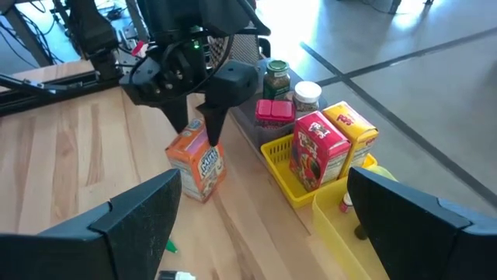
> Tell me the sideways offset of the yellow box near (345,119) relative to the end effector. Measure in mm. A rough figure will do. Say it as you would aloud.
one hundred twenty-nine millimetres right
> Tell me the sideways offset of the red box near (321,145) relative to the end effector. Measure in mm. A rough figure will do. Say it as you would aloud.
eighty-eight millimetres right
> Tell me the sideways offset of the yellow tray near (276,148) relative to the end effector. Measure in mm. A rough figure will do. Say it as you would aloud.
forty millimetres right
